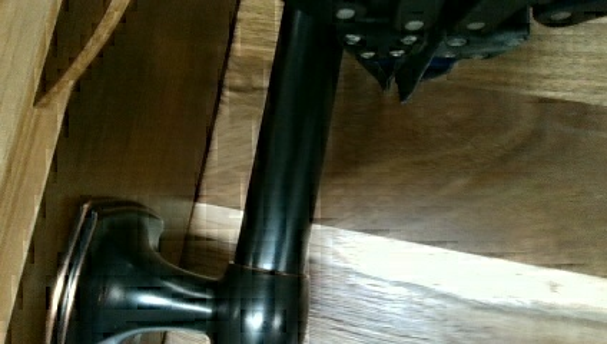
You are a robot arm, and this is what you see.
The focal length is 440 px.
- Depth estimate for the spot at pixel <537, 307>, please.
1) 18.3cm 2) 74.2cm 3) 36.8cm
- 1
- Depth estimate for the spot at pixel <576, 119>, please.
1) 13.0cm 2) 19.2cm
- 2
- Depth estimate for the spot at pixel <518, 59>, please.
1) 30.4cm 2) 46.8cm 3) 12.9cm 4) 19.8cm
- 4
- Depth estimate for the spot at pixel <354, 115>, please.
1) 6.4cm 2) 11.4cm 3) 20.3cm
- 3
- Depth estimate for the spot at pixel <506, 316>, please.
1) 11.6cm 2) 18.3cm
- 2
- Depth estimate for the spot at pixel <225, 22>, please.
1) 37.5cm 2) 20.3cm
- 2
- Please give distance of the spot at pixel <537, 307> from the spot at pixel <354, 115>.
1) 18.9cm 2) 11.2cm
- 2
- How far into the scene is the spot at pixel <378, 316>, counting from the camera?
1) 39.9cm 2) 18.9cm 3) 9.0cm 4) 4.2cm
- 2
